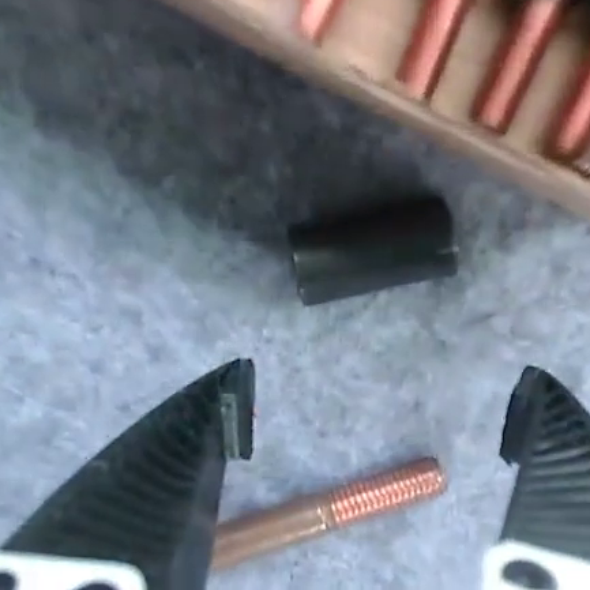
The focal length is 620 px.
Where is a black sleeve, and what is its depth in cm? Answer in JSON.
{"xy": [371, 250], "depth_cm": 13.1}
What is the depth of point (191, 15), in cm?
13.8
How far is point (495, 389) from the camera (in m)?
0.146
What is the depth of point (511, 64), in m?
0.131
